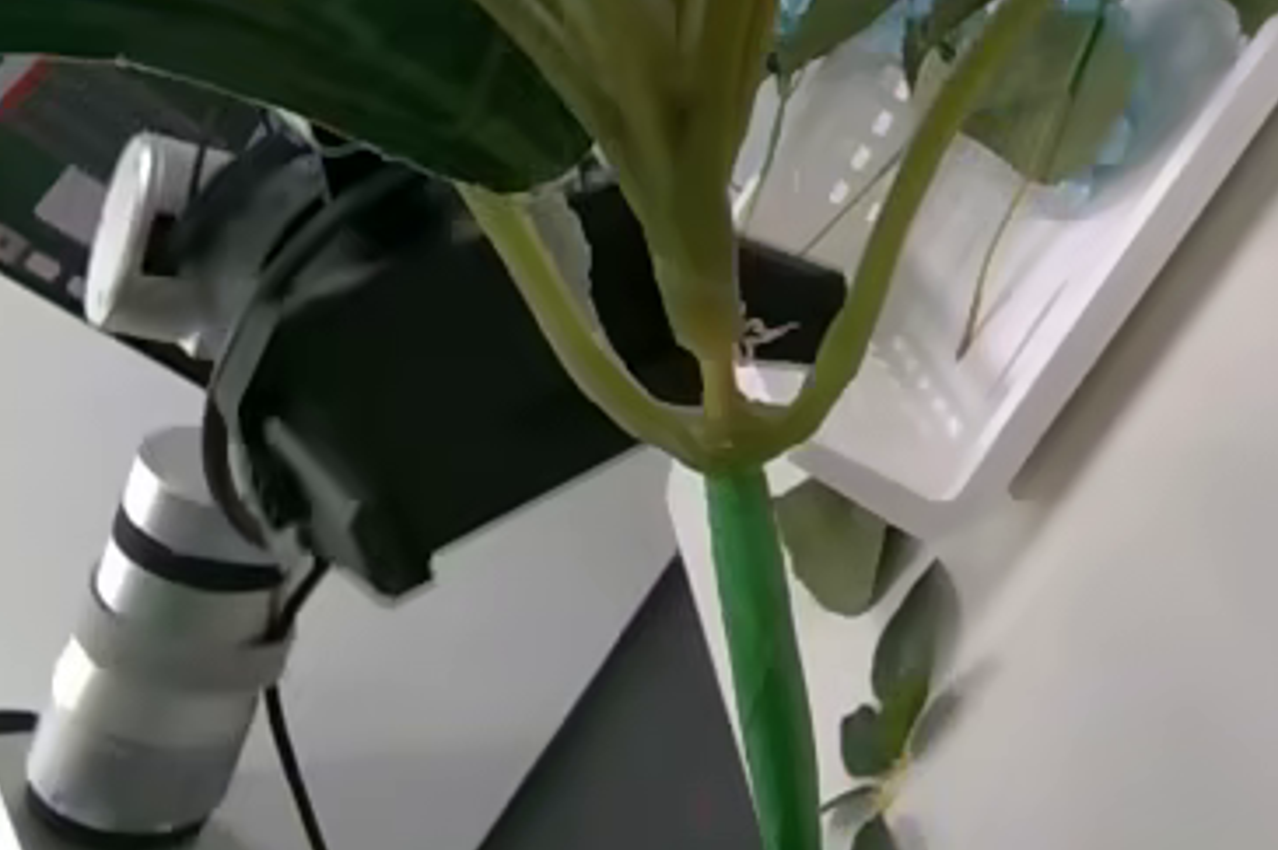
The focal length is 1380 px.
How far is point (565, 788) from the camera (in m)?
2.579
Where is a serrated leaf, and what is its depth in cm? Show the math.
Location: (1066, 92)
Edge pixels: (1014, 165), (1111, 24)
Size in the image = √((1111 − 1014)² + (165 − 24)²) = 171 px
Actual size ≈ 9.0 cm
Distance from the camera = focal length × actual size ÷ size in the image = 1380 × 9.0 ÷ 171 = 72.6 cm
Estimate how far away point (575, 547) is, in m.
2.512
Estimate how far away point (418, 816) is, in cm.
264.7
